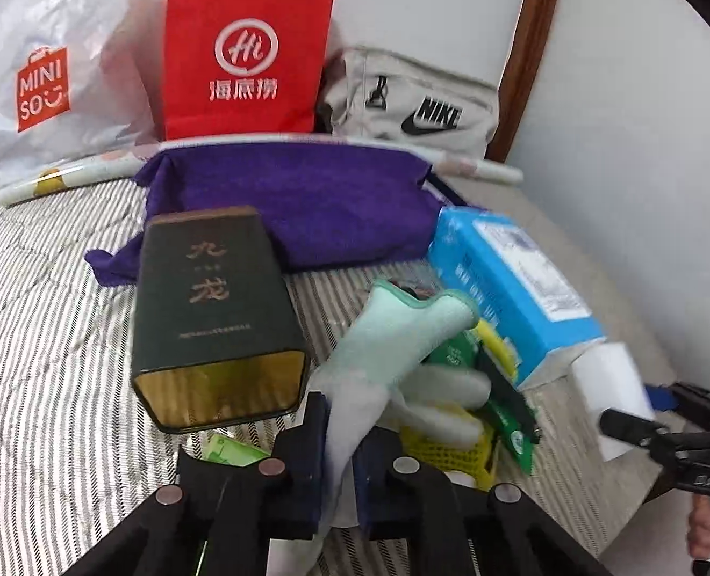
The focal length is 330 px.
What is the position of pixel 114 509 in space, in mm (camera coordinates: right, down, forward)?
(-121, 109, 104)

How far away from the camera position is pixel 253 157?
14.48 inches

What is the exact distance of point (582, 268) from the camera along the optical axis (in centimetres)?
42.6

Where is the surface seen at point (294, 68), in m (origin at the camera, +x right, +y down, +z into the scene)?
(-0.079, -0.316, 0.391)

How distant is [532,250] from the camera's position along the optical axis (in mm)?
264

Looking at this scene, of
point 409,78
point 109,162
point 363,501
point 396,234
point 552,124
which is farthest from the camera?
point 552,124

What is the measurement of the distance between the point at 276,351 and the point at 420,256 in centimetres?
20.9

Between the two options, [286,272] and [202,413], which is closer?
[202,413]

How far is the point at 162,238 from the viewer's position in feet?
0.546

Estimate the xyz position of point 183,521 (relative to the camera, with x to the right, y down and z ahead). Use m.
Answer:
(-0.038, 0.051, 0.052)

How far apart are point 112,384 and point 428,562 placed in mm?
196

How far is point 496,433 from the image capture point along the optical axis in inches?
6.70

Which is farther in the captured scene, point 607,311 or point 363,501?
point 607,311

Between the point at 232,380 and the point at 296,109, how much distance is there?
0.437 metres

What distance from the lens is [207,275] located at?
0.495ft

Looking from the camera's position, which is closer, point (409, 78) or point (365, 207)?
point (365, 207)

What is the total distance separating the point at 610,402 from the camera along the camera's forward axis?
0.163 metres

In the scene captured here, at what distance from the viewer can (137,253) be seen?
19.1cm

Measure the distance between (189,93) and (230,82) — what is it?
5.9 cm

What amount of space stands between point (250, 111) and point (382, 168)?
208mm

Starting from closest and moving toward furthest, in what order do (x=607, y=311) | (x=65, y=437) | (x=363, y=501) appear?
1. (x=363, y=501)
2. (x=65, y=437)
3. (x=607, y=311)

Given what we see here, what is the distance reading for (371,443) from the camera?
9.0cm

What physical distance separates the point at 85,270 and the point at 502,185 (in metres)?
0.671
